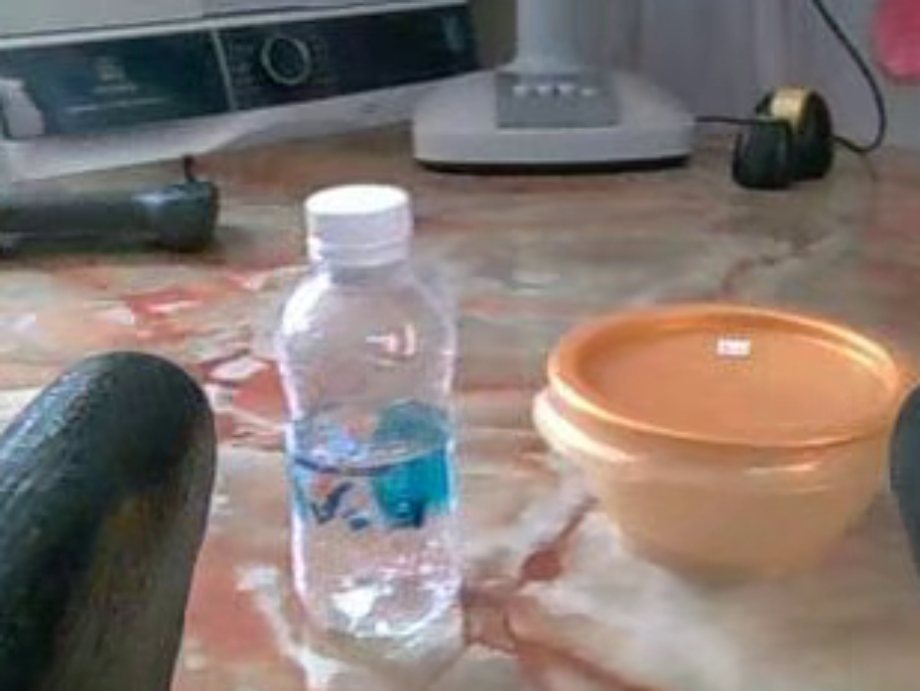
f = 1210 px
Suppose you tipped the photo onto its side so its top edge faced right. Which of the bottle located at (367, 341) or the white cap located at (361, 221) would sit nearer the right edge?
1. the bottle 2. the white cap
2.

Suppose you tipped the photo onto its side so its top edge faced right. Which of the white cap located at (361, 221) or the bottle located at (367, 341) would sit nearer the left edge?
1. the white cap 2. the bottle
2.

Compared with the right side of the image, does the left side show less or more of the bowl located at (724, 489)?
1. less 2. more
1.

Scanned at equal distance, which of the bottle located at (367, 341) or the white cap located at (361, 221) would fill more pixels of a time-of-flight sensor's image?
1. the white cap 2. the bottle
2.

